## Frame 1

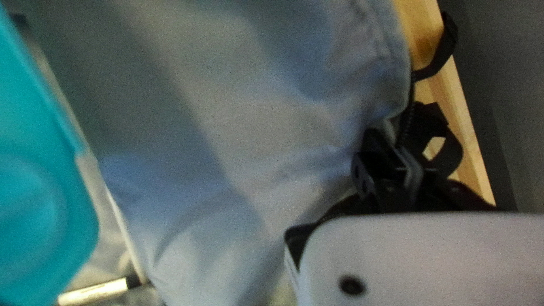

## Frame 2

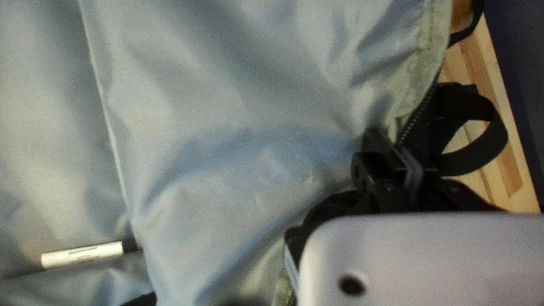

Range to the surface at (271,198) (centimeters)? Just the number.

16.9

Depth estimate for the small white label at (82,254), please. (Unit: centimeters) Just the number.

18.9

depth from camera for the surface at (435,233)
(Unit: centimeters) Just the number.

8.3

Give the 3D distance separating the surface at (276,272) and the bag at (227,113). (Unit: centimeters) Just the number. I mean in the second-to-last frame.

10.4

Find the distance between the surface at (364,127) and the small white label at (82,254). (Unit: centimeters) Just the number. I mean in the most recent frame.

19.0

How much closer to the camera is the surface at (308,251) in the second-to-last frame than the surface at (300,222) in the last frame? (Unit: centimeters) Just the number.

8.7

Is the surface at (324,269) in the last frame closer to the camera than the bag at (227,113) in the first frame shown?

yes

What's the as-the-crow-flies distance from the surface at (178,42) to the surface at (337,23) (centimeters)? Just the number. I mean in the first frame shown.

9.3

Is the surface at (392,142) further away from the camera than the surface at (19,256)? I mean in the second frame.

no

